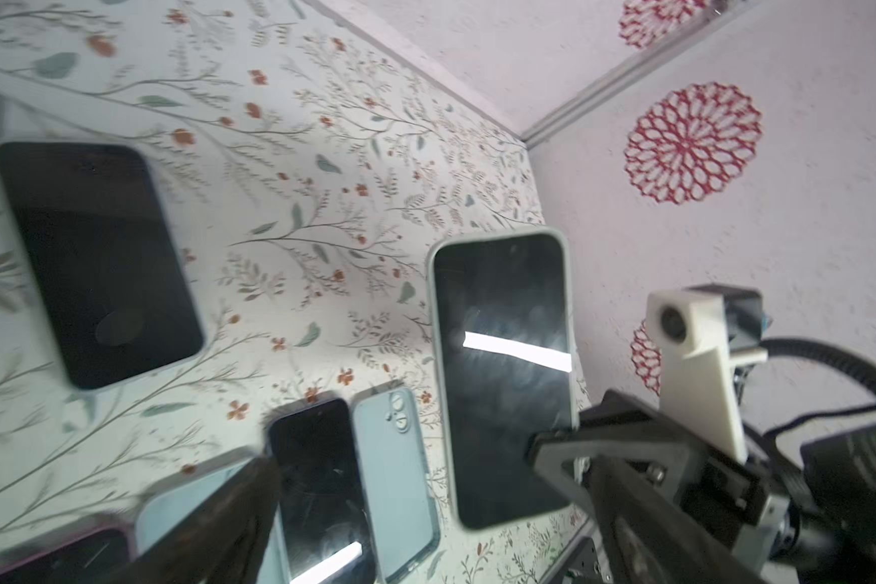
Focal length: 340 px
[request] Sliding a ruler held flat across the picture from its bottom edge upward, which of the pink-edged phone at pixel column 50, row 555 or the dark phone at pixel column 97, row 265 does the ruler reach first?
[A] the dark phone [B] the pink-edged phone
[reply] B
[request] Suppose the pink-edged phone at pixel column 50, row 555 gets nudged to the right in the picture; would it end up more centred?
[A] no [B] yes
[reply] B
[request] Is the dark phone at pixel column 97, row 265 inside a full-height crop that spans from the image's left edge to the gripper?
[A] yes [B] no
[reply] A
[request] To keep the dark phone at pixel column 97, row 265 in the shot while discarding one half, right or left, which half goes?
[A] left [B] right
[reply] B
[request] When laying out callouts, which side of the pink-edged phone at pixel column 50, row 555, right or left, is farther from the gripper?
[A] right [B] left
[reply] B
